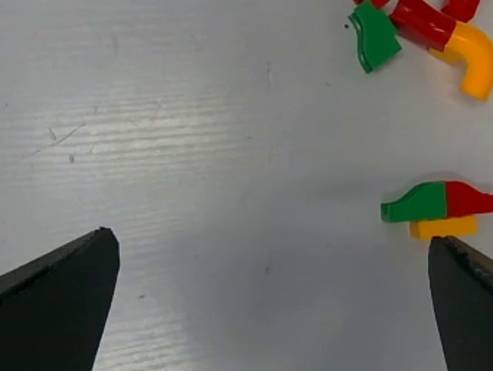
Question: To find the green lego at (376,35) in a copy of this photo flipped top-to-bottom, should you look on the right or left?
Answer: right

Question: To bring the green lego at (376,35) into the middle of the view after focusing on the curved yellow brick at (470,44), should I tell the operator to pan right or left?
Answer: left

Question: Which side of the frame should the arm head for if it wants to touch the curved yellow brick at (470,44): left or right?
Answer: right

